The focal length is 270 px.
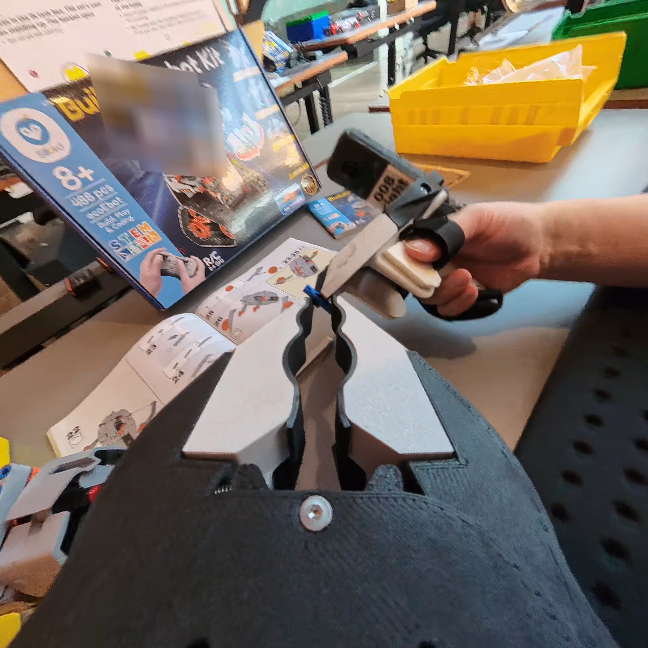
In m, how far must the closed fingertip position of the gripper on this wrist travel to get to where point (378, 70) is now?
5.758

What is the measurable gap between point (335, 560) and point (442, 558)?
18 mm

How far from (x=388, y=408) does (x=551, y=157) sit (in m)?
0.529

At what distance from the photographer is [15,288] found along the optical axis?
1.226 m

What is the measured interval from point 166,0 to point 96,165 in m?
0.278

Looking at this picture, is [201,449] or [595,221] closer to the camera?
[201,449]

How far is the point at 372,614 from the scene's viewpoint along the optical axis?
3.9 centimetres

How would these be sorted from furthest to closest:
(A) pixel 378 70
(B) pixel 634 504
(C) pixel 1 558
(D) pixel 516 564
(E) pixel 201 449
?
(A) pixel 378 70
(B) pixel 634 504
(C) pixel 1 558
(E) pixel 201 449
(D) pixel 516 564

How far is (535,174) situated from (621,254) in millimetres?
295

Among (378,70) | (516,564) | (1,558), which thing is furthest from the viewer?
(378,70)

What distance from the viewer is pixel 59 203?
270mm

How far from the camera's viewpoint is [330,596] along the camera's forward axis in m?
0.041

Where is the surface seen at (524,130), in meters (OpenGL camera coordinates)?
(0.293, 0.282, -0.396)

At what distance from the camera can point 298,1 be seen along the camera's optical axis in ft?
12.183

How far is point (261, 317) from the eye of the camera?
310mm

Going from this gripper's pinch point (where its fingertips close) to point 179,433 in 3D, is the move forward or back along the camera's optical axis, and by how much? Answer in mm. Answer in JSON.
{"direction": "back", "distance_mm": 84}

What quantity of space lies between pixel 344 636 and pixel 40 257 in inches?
69.61

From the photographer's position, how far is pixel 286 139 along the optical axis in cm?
41.1

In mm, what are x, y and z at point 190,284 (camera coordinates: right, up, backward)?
(-171, 51, -350)

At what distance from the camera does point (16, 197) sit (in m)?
1.139

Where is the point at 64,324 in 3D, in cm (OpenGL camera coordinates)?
(-38.1, 0.0, -39.9)

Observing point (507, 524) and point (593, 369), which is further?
point (593, 369)

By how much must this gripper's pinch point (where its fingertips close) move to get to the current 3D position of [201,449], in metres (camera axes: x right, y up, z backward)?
(-0.029, -0.044, 0.088)

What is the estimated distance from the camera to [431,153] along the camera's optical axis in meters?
0.507

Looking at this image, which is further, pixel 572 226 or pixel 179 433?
pixel 572 226

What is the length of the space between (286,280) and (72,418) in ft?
0.889

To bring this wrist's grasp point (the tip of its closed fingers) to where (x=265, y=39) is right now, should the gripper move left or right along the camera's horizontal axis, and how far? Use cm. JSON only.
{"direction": "left", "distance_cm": 41.6}
